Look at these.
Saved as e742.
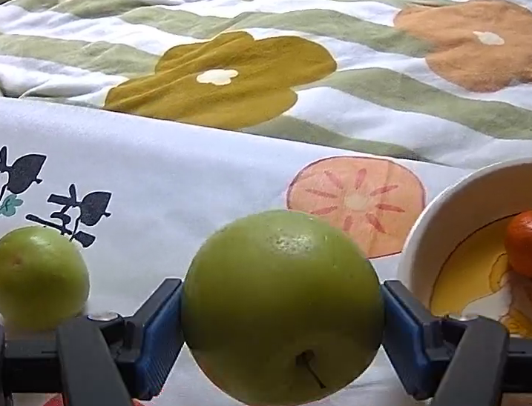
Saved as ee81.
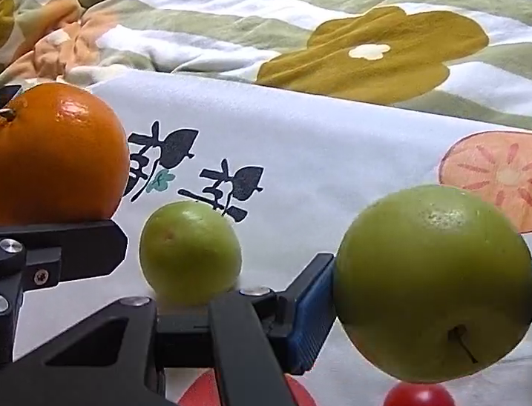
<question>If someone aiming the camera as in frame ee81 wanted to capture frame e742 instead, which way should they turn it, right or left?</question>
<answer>right</answer>
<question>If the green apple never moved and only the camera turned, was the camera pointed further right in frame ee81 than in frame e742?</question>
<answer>no</answer>
